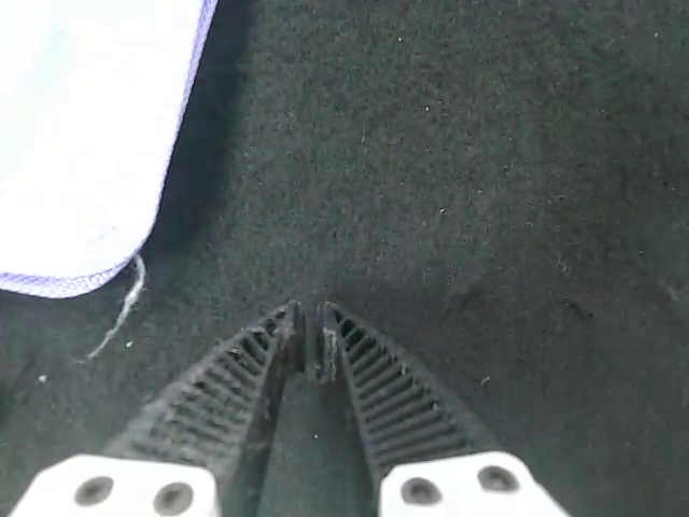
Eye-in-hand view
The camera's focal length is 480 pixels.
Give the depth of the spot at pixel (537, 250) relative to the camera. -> approx. 15.3 cm
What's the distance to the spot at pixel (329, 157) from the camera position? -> approx. 15.4 cm
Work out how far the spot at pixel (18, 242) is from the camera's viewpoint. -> approx. 13.9 cm
